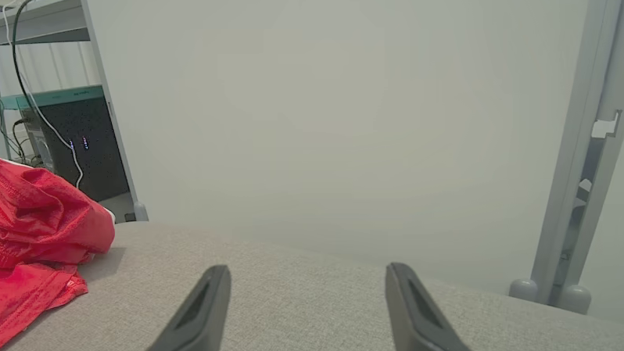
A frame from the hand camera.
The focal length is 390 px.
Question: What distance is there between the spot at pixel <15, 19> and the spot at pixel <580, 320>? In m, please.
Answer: 1.516 m

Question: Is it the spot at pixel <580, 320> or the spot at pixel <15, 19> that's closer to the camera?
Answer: the spot at pixel <580, 320>

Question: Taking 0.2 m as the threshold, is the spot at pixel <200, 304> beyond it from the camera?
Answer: no

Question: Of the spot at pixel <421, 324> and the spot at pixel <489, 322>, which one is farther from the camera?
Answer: the spot at pixel <489, 322>

